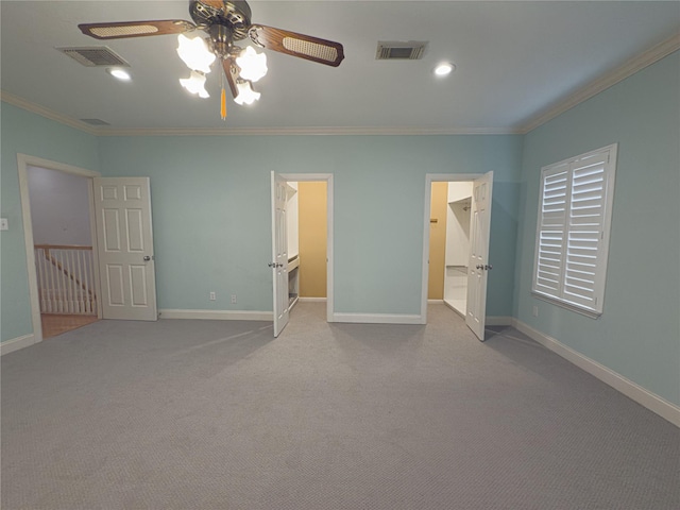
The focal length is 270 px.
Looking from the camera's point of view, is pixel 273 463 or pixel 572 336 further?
pixel 572 336

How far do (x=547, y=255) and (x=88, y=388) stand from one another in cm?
475

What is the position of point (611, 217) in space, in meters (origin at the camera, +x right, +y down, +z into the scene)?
(2.38, -0.33, 2.37)

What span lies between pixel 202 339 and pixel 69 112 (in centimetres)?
316

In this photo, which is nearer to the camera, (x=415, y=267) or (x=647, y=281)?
(x=647, y=281)

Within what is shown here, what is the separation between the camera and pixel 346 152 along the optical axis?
12.3 feet

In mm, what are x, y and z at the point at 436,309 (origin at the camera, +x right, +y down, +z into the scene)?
(1655, 942, 4660)

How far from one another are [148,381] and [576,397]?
361cm

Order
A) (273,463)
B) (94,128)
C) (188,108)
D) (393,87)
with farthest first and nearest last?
(94,128)
(188,108)
(393,87)
(273,463)

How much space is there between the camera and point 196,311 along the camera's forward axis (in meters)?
4.06

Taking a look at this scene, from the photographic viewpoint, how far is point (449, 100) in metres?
2.87

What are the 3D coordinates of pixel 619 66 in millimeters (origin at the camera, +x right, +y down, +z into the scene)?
(2315, -1559, 2238)

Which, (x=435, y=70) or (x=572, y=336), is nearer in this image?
(x=435, y=70)

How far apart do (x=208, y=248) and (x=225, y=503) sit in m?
3.27

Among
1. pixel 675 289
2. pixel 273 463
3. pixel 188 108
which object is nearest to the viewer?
pixel 273 463

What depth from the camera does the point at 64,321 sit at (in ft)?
13.1

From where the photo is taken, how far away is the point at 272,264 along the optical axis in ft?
10.9

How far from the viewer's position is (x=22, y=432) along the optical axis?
1.78 metres

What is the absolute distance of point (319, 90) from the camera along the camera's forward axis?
2678 millimetres

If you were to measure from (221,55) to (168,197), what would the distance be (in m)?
3.04

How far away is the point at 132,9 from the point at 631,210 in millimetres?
3922

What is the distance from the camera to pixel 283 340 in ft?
10.9

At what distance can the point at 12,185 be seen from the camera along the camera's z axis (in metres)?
2.92
